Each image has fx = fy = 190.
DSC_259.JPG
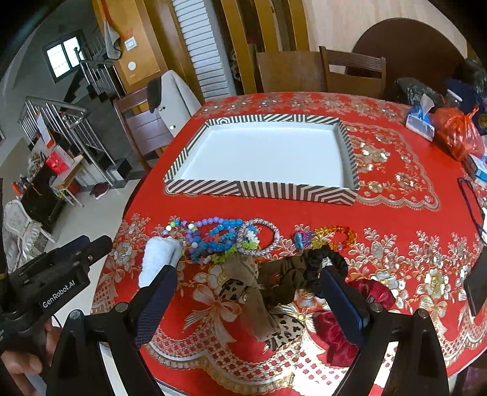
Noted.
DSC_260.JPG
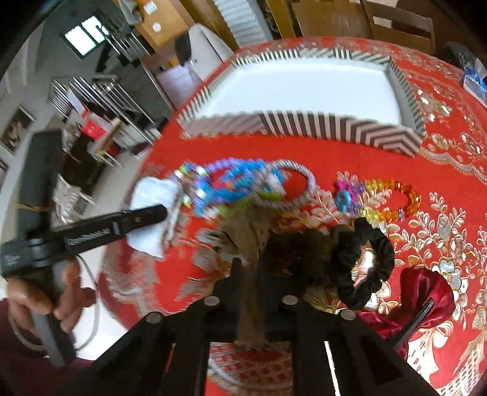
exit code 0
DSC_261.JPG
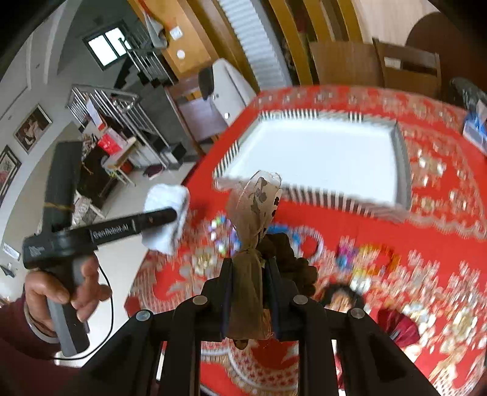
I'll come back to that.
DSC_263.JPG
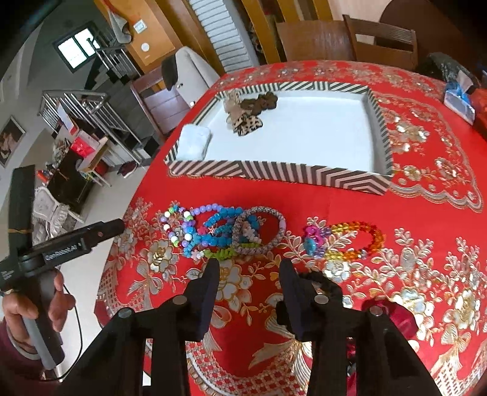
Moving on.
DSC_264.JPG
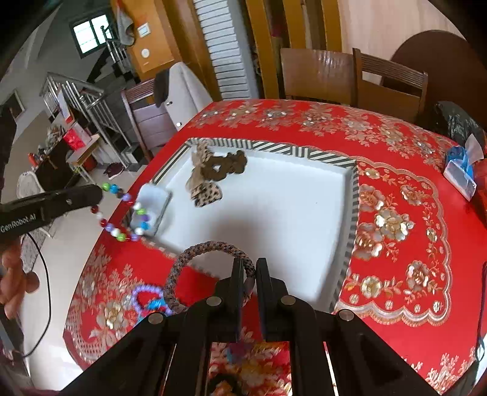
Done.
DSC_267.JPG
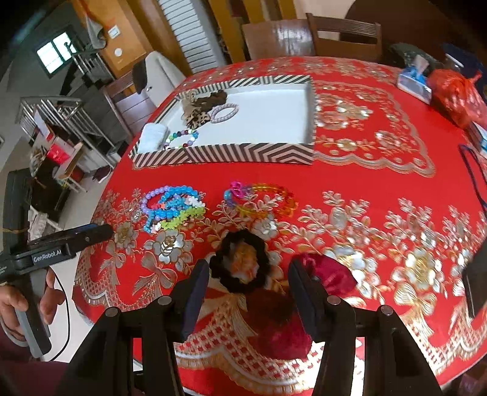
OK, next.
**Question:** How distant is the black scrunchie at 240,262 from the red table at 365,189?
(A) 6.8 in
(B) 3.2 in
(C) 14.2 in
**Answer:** (A) 6.8 in

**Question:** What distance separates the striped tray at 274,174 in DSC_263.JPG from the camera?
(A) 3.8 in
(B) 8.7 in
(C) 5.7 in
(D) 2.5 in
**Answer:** (B) 8.7 in

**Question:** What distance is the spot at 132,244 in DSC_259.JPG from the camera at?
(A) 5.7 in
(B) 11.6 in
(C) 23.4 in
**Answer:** (B) 11.6 in

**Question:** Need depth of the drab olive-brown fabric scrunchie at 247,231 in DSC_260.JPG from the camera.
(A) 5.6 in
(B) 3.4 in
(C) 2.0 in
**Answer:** (A) 5.6 in

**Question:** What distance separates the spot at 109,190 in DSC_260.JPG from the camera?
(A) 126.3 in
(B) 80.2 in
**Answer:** (B) 80.2 in

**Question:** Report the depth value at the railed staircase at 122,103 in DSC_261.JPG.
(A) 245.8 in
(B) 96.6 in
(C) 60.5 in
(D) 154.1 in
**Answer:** (C) 60.5 in

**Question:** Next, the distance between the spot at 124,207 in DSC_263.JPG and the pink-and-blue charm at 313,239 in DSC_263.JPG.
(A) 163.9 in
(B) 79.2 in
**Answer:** (B) 79.2 in

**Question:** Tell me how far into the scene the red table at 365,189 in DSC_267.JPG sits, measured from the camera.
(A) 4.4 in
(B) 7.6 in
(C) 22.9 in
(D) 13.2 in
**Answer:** (B) 7.6 in

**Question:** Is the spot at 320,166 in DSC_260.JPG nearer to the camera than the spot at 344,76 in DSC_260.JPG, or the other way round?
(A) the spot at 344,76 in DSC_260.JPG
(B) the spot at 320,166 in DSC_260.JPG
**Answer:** (B) the spot at 320,166 in DSC_260.JPG

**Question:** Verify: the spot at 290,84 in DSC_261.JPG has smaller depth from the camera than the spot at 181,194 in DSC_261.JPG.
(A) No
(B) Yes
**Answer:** (A) No

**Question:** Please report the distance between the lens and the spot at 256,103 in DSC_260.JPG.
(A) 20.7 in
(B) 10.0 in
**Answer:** (B) 10.0 in

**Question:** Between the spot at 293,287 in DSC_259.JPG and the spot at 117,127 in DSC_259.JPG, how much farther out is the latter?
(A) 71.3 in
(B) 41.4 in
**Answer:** (A) 71.3 in

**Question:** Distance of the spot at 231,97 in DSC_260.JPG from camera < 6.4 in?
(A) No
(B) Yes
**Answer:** (A) No

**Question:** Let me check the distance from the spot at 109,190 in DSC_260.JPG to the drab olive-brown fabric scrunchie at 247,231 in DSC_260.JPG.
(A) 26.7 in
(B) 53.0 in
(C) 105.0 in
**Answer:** (C) 105.0 in

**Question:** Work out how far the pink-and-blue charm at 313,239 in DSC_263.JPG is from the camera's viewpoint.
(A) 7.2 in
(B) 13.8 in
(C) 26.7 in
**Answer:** (A) 7.2 in

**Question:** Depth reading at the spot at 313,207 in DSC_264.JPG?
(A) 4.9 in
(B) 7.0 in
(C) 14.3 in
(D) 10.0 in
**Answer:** (D) 10.0 in

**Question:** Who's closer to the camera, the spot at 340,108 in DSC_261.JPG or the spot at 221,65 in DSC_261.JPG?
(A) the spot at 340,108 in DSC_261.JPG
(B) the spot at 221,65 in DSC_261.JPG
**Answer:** (A) the spot at 340,108 in DSC_261.JPG

